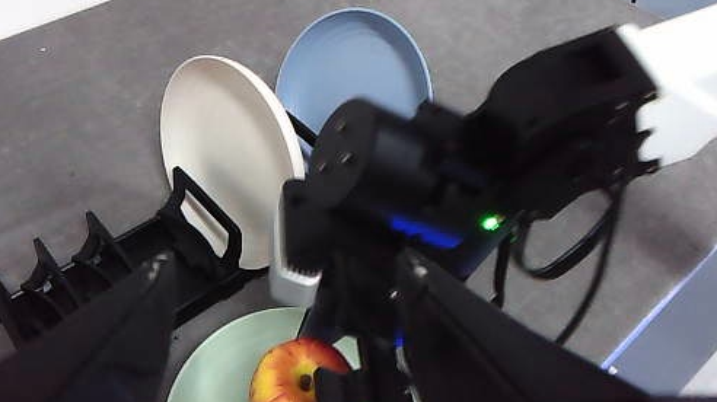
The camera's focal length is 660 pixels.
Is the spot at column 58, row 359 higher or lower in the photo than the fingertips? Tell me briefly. The spot at column 58, row 359 is lower in the photo.
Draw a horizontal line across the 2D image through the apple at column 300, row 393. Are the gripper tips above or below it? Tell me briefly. The gripper tips appear above the apple at column 300, row 393 in the 2D image.
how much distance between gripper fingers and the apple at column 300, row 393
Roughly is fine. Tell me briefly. 305mm from the fingertips.
